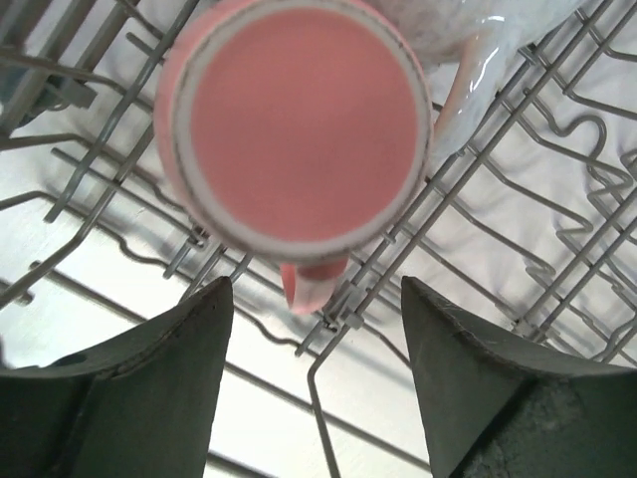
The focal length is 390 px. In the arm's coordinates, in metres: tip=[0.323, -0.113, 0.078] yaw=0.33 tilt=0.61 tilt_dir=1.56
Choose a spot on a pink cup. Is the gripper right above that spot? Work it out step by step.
Pink cup: pixel (293, 105)
Spot straight below the gripper: (290, 240)
Error right in the image ≈ -0.013 m
Error up in the image ≈ 0.066 m
Image right, in the arm's axes = (cos(yaw), sin(yaw)) = (cos(0.33), sin(0.33)) = (0.946, 0.324)
Image up, in the arm's axes = (-sin(yaw), cos(yaw)) = (-0.324, 0.946)
Move = error right × image right + error up × image up = -0.013 × (0.946, 0.324) + 0.066 × (-0.324, 0.946) = (-0.034, 0.058) m
Goal = tip + move = (0.323, -0.113) + (-0.034, 0.058) = (0.289, -0.055) m
Distance to move = √((-0.034)² + 0.058²) = 0.067 m
Lined up (within 0.02 m)? 0.067 ≥ 0.02, so no
